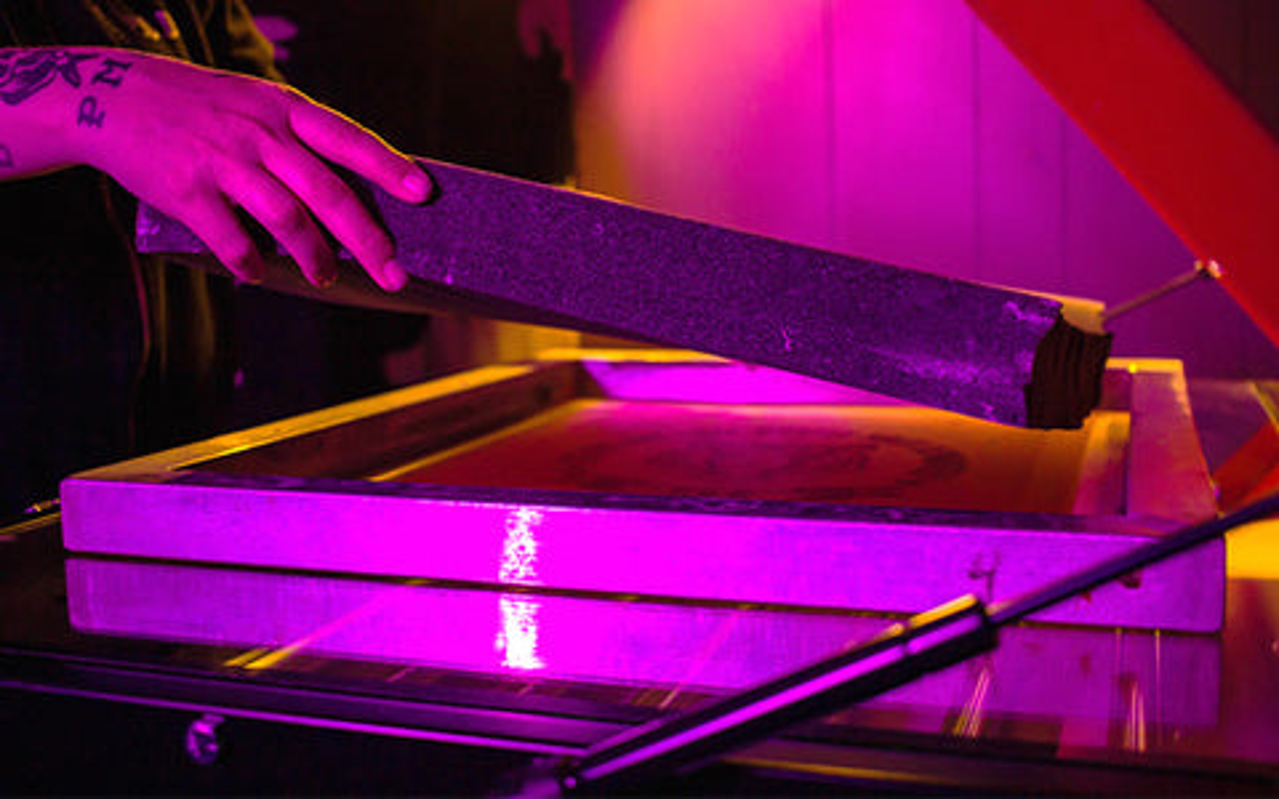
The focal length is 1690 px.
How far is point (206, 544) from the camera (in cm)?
85.2
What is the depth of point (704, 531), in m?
0.772
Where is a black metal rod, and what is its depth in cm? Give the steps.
Position in the image: (790, 699)
Opposite edges: (560, 784), (987, 619)
Apparent span = √((987 − 560)² + (784 − 619)²) = 458 px
Physical span ≈ 15.6 cm
Distance from the camera = focal length × physical span ÷ apparent span = 1690 × 15.6 ÷ 458 = 57.6 cm
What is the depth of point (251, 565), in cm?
85.3
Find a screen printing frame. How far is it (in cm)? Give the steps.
Position in the image: (688, 536)
Opposite edges: (65, 488), (1208, 512)
Apparent span = √((1208 − 65)² + (512 − 488)²) = 1143 px
Physical span ≈ 55.9 cm
Distance from the camera = focal length × physical span ÷ apparent span = 1690 × 55.9 ÷ 1143 = 82.7 cm
